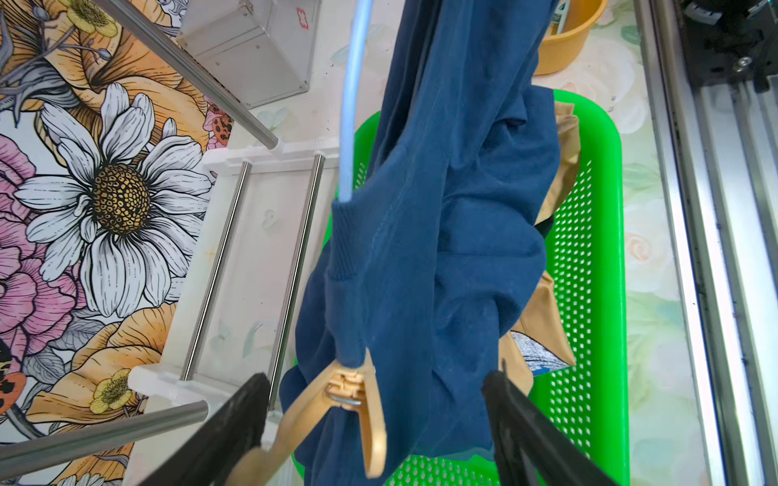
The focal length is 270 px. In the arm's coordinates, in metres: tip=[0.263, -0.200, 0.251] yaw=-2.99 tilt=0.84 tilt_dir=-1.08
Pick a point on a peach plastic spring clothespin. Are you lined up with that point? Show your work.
Peach plastic spring clothespin: at (357, 393)
Going straight down, the gripper lands at: (383, 388)
Error right in the image ~ -0.010 m
Error up in the image ~ -0.002 m
Image right, in the arm's axes = (cos(yaw), sin(yaw)) = (cos(-2.99), sin(-2.99)) = (-0.989, -0.151)
Image up, in the arm's axes = (-sin(yaw), cos(yaw)) = (0.151, -0.989)
Move = error right * image right + error up * image up = -0.010 * (-0.989, -0.151) + (-0.002) * (0.151, -0.989) = (0.010, 0.003) m
New position = tip + move = (0.263, -0.200) + (0.010, 0.003) = (0.273, -0.197) m
Length of the move = sqrt(0.010**2 + 0.003**2) = 0.010 m
Lined up (within 0.02 m)? 0.010 < 0.02, so yes
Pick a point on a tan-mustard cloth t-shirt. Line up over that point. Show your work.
Tan-mustard cloth t-shirt: at (547, 312)
Going straight down, the gripper lands at: (383, 388)
Error right in the image ~ 0.083 m
Error up in the image ~ 0.031 m
Image right, in the arm's axes = (cos(yaw), sin(yaw)) = (cos(-2.99), sin(-2.99)) = (-0.989, -0.151)
Image up, in the arm's axes = (-sin(yaw), cos(yaw)) = (0.151, -0.989)
Move = error right * image right + error up * image up = 0.083 * (-0.989, -0.151) + 0.031 * (0.151, -0.989) = (-0.077, -0.043) m
New position = tip + move = (0.263, -0.200) + (-0.077, -0.043) = (0.186, -0.243) m
Length of the move = sqrt((-0.077)**2 + (-0.043)**2) = 0.088 m
Lined up before moving (within 0.02 m)? 0.088 >= 0.02, so no
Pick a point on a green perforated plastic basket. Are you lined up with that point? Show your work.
Green perforated plastic basket: at (588, 252)
Going straight down, the gripper lands at: (383, 388)
Error right in the image ~ 0.122 m
Error up in the image ~ 0.074 m
Image right, in the arm's axes = (cos(yaw), sin(yaw)) = (cos(-2.99), sin(-2.99)) = (-0.989, -0.151)
Image up, in the arm's axes = (-sin(yaw), cos(yaw)) = (0.151, -0.989)
Move = error right * image right + error up * image up = 0.122 * (-0.989, -0.151) + 0.074 * (0.151, -0.989) = (-0.109, -0.092) m
New position = tip + move = (0.263, -0.200) + (-0.109, -0.092) = (0.154, -0.292) m
Length of the move = sqrt((-0.109)**2 + (-0.092)**2) = 0.143 m
Lined up (within 0.02 m)? 0.143 >= 0.02, so no
